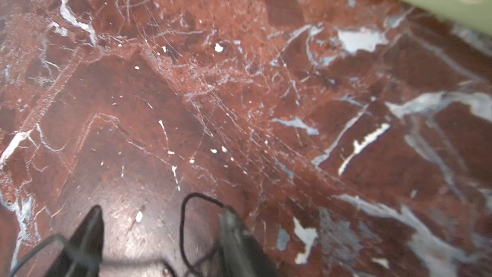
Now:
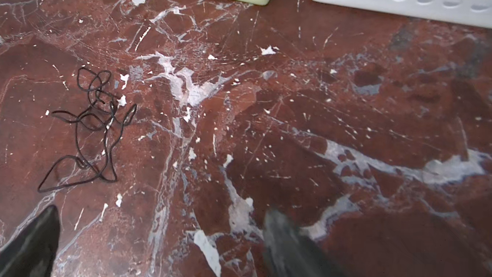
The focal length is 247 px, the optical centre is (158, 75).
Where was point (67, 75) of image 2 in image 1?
[181, 157]
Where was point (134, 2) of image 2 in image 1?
[346, 41]
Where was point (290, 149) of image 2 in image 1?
out of view
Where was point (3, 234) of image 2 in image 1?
out of view
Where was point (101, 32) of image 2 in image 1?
[257, 88]
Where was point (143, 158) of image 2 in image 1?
out of view
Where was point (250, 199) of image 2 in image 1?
out of view
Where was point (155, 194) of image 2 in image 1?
out of view
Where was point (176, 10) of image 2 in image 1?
[484, 107]
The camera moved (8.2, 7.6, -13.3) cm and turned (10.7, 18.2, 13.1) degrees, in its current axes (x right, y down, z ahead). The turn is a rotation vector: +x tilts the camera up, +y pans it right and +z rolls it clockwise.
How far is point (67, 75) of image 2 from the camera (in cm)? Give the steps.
Same point in image 1: (181, 157)
Lens distortion: small, but non-square pixels can throw off triangulation
Estimated depth ≈ 27.4 cm
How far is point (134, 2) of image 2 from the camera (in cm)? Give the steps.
Same point in image 1: (346, 41)
Lens distortion: small
Without the rotation = (346, 41) rotated by (-10.7, -18.2, -13.1) degrees = (236, 62)
Disparity in x = 236 - 134 = 102 px
Pixels from centre = 236 - 158 = 78 px
Depth = (focal length * move right - pixels from centre * move ahead) / disparity = (247 * 8.2 - 78 * (-13.3)) / 102 = (2025.4 - (-1037.4)) / 102 = 3062.8 / 102 = 30.0 cm
